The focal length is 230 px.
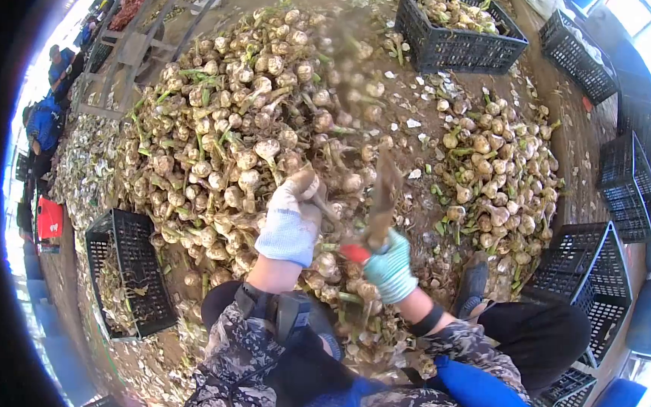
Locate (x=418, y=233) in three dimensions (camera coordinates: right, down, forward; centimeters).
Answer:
(25.6, 8.3, 60.8)

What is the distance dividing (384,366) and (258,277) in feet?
1.66

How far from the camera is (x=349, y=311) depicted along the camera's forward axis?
550 millimetres

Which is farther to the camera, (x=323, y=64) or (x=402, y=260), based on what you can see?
(x=323, y=64)

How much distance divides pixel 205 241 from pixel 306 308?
18.47 inches

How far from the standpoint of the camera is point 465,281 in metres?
0.54

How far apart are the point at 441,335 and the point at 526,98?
1032 millimetres

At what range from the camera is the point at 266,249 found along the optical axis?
0.868 ft

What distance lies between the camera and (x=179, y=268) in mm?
690

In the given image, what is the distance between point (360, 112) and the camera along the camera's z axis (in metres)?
0.66

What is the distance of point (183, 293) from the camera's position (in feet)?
2.15

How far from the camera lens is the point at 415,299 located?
0.29 m

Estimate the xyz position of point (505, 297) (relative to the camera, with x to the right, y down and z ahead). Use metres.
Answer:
(0.575, 0.316, 0.546)

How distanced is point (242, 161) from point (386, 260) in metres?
0.41

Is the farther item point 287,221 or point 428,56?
point 428,56

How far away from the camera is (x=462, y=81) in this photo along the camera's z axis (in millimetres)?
672

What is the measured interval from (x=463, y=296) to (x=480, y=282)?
66 mm

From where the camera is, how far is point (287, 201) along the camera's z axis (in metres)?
0.28

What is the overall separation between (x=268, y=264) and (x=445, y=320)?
0.836ft

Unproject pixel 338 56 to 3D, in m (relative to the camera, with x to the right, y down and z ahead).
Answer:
(0.027, -0.484, 0.656)

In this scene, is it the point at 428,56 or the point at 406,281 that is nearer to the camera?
the point at 406,281
